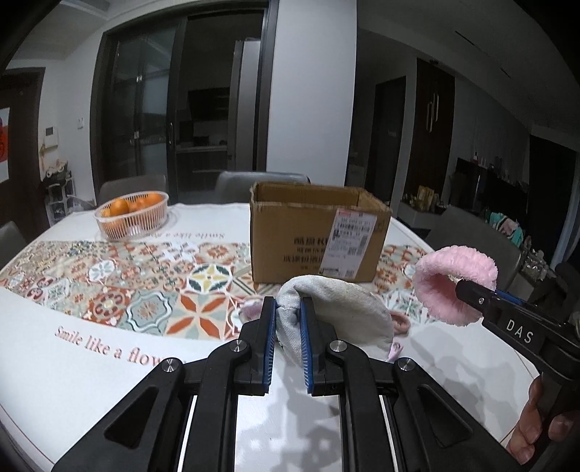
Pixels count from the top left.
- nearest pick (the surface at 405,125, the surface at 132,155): The surface at 132,155
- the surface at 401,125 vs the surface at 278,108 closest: The surface at 278,108
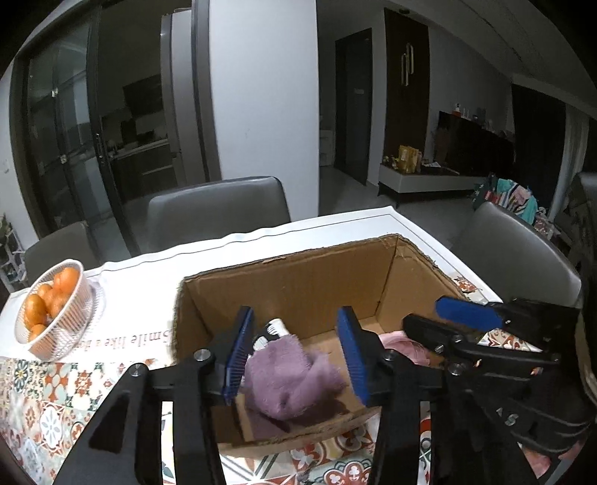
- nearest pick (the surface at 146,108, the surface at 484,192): The surface at 484,192
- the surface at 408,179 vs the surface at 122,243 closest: The surface at 122,243
